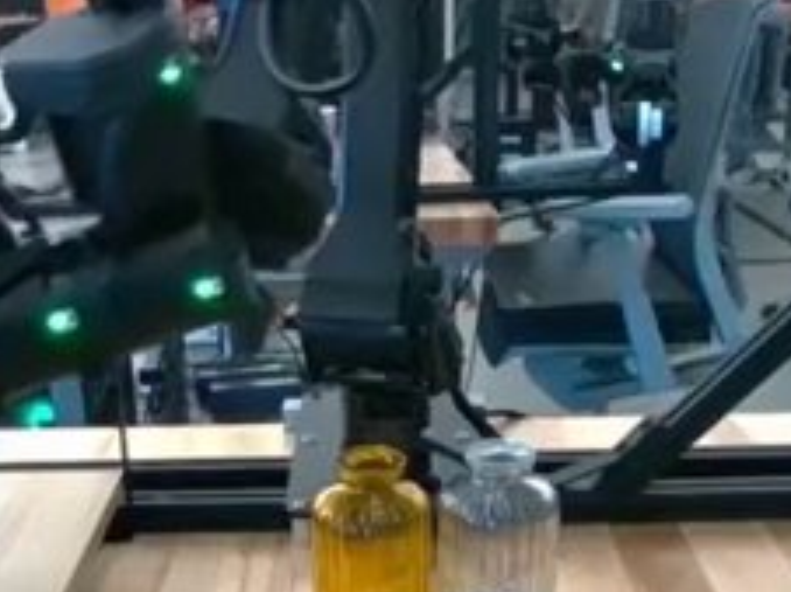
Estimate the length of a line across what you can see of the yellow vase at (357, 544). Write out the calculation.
Actual size ~ 5.8 cm
Opposite edges: (313, 544), (428, 544)
Size in pixels = 428 - 313 = 115 px
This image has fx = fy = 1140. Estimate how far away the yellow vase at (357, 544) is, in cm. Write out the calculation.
Distance = focal length * actual size / size in pixels = 1140 * 5.8 / 115 = 57.5 cm
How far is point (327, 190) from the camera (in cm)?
48.1
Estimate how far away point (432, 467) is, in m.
0.676
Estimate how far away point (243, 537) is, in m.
0.708
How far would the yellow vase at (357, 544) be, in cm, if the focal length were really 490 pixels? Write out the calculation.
Distance = focal length * actual size / size in pixels = 490 * 5.8 / 115 = 24.7 cm
